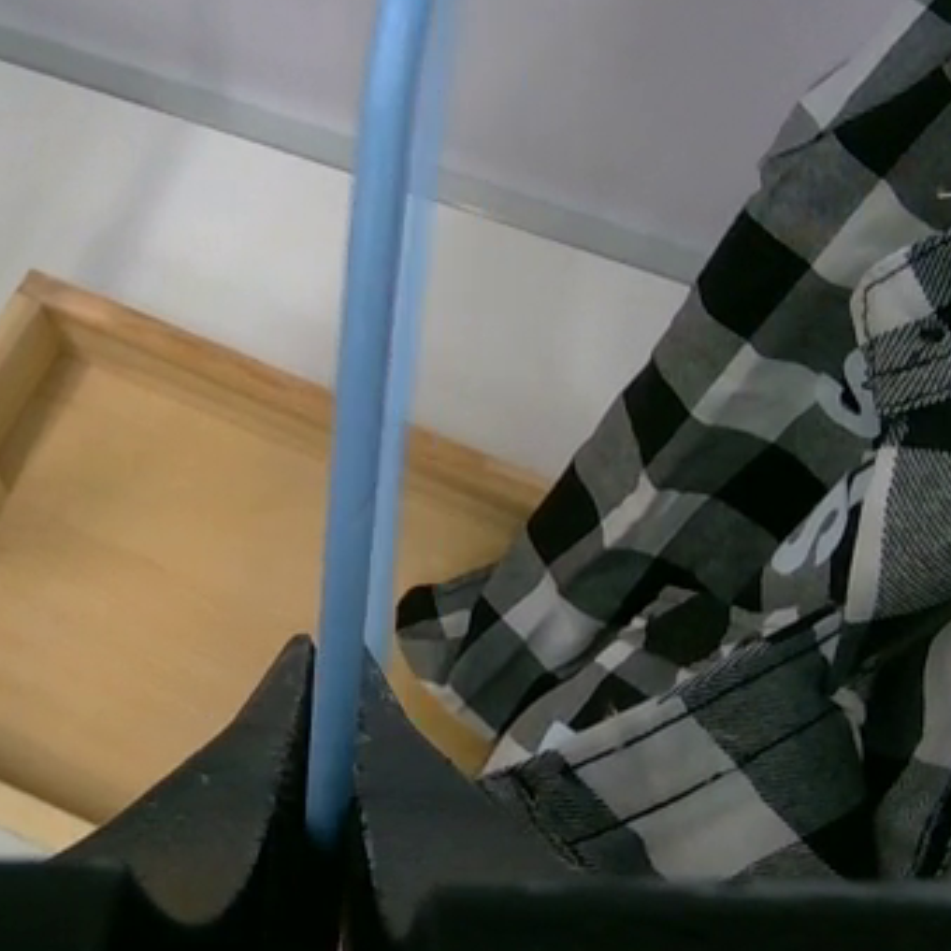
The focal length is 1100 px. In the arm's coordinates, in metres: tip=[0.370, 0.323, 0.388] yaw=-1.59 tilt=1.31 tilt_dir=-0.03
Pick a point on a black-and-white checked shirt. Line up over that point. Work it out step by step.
Black-and-white checked shirt: at (910, 441)
Spot straight below the gripper: (284, 904)
Offset right in the picture ≈ 0.098 m
Offset up in the picture ≈ 0.041 m
Picture right, in the arm's axes = (cos(yaw), sin(yaw)) = (cos(-1.59), sin(-1.59)) = (-0.019, -1.000)
Picture up, in the arm's axes = (-sin(yaw), cos(yaw)) = (1.000, -0.019)
Move = offset right · picture right + offset up · picture up = 0.098 · (-0.019, -1.000) + 0.041 · (1.000, -0.019) = (0.039, -0.099) m
Target = tip + move = (0.370, 0.323) + (0.039, -0.099) = (0.409, 0.224) m
Length of the move = √(0.039² + (-0.099)²) = 0.106 m
Already lined up (within 0.02 m)? 0.106 ≥ 0.02, so no
